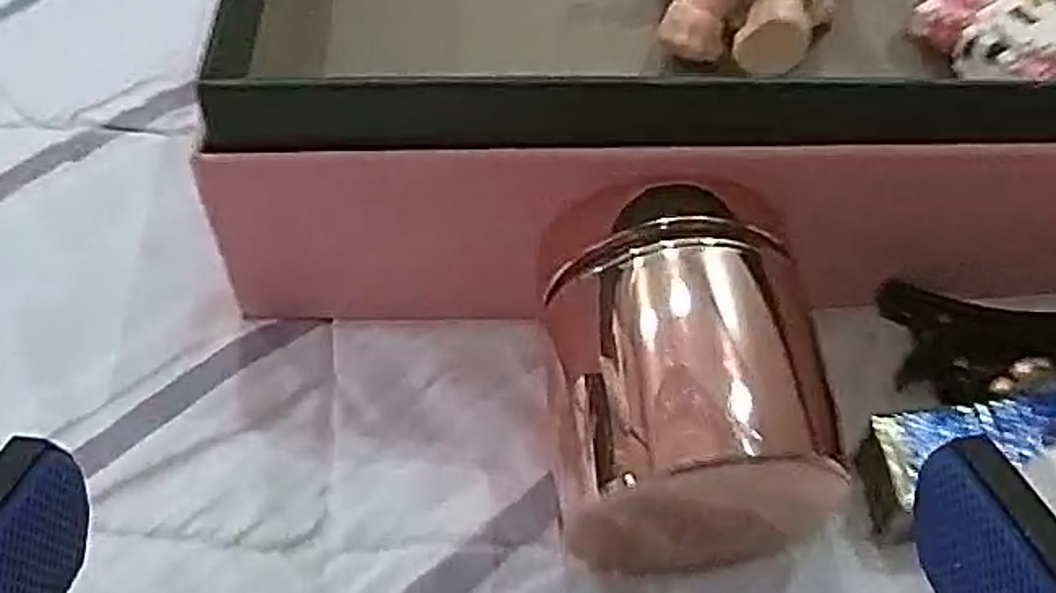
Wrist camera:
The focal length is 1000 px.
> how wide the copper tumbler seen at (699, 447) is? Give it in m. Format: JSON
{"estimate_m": 0.040}
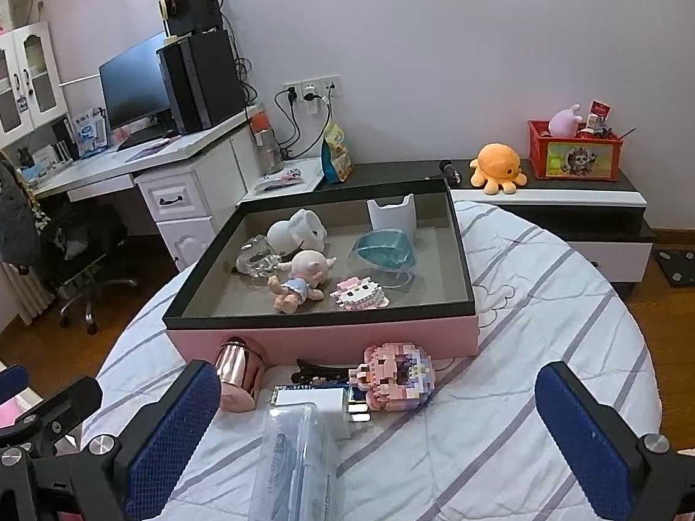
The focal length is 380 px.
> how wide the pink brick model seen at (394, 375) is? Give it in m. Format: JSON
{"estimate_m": 0.063}
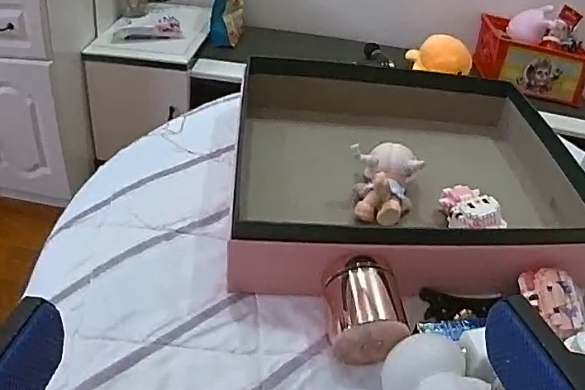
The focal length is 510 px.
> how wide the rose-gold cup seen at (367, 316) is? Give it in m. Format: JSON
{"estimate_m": 0.042}
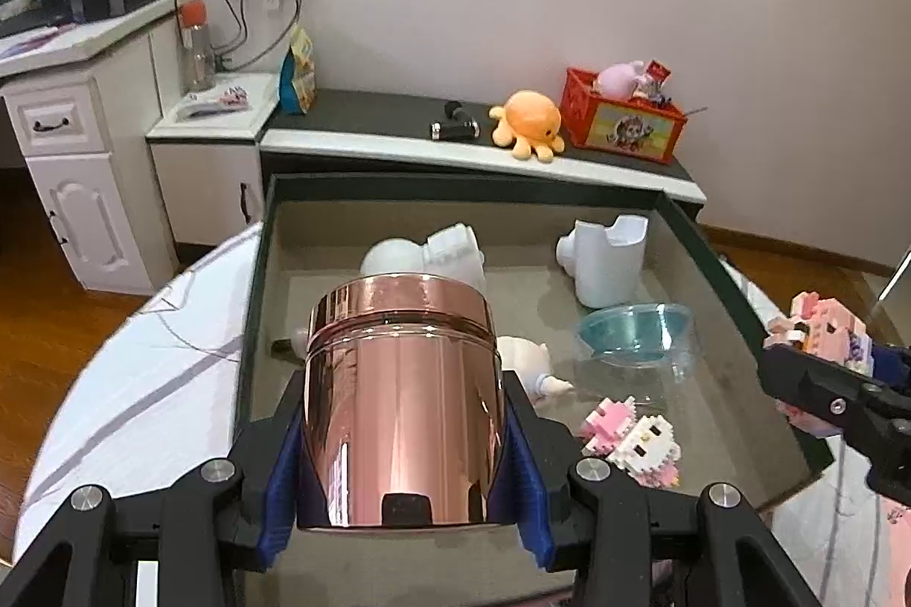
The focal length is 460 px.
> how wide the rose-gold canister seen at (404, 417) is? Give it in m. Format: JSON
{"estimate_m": 0.042}
